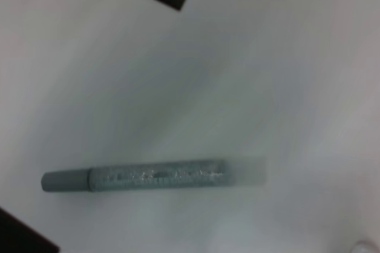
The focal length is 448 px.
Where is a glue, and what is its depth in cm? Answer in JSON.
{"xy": [137, 177], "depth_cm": 24.5}
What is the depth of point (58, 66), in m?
0.28
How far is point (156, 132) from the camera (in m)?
0.25
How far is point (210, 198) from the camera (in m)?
0.24
